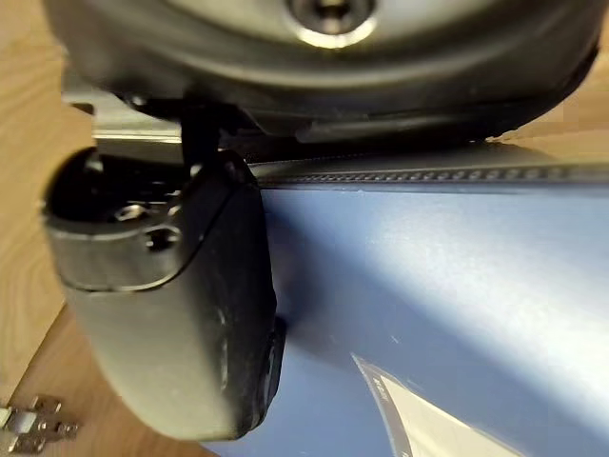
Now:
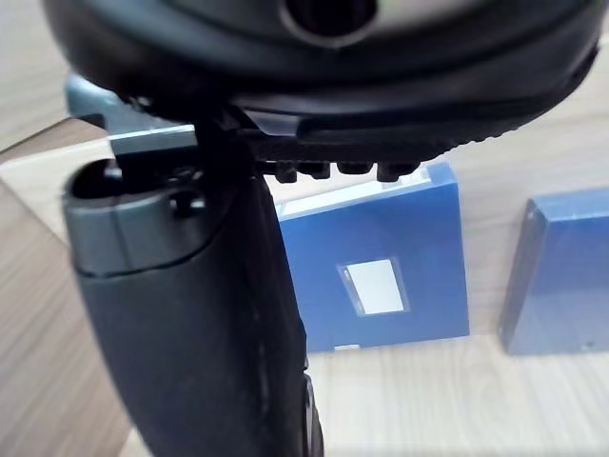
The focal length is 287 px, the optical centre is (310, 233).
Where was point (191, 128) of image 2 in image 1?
moved
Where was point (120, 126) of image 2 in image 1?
moved
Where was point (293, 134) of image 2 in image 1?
on the gripper
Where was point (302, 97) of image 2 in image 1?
on the gripper
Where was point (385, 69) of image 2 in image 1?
on the gripper
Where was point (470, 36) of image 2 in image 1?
on the gripper
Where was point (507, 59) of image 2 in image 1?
on the gripper
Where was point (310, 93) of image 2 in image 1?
on the gripper
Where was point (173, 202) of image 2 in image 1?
on the gripper
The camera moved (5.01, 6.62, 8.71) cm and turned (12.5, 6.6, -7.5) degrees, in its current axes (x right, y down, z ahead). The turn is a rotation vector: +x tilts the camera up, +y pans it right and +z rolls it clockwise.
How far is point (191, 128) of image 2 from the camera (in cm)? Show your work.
Same point in image 1: it moved, so can't triangulate
Estimated depth ≈ 5.0 cm
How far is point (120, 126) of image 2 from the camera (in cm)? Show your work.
Same point in image 1: it moved, so can't triangulate
Estimated depth ≈ 5.3 cm
